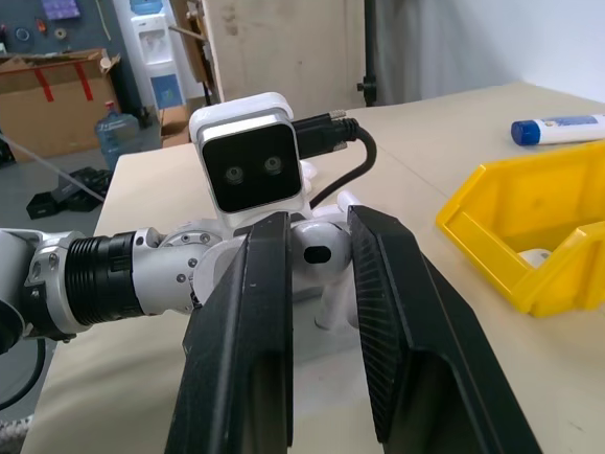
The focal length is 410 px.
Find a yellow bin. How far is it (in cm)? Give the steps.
Location: (565, 202)
Endpoints: (530, 156), (561, 311)
Span in pixels = √((561 - 530)² + (311 - 156)²) = 158 px
True span ≈ 12.3 cm
Distance = focal length · true span / span in pixels = 410 · 12.3 / 158 = 31.9 cm
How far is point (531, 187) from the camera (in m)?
0.340
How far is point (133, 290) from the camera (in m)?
0.229
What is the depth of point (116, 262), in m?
0.231
